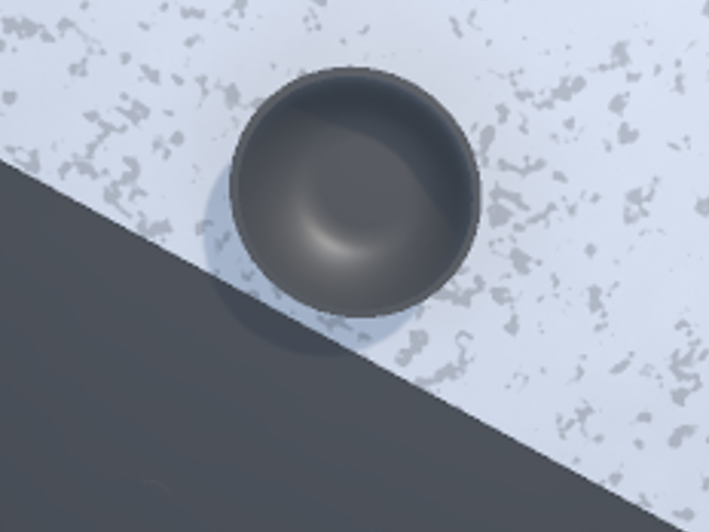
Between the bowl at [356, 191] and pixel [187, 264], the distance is 7 centimetres.
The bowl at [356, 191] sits 40 centimetres from the camera.
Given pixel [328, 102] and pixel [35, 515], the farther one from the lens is pixel [35, 515].
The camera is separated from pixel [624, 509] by 42 centimetres.
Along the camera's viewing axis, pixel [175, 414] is 44 centimetres out.
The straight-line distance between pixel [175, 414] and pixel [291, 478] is 5 centimetres.
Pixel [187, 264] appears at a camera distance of 42 centimetres.
